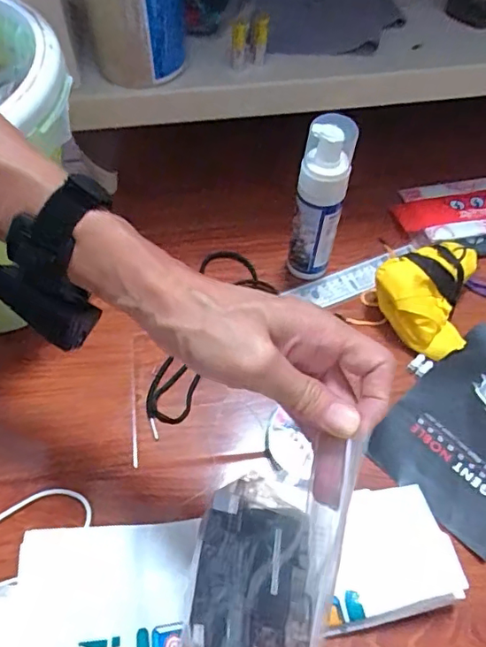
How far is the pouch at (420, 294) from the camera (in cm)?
54.1
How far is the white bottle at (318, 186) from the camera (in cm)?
52.4
